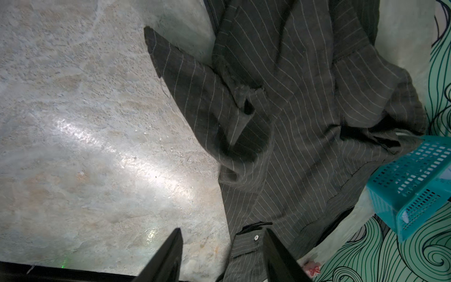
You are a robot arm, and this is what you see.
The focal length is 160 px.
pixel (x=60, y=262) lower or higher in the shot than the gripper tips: Lower.
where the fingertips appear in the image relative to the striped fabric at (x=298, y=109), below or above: Below.
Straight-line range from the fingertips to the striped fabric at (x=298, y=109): 9 in.
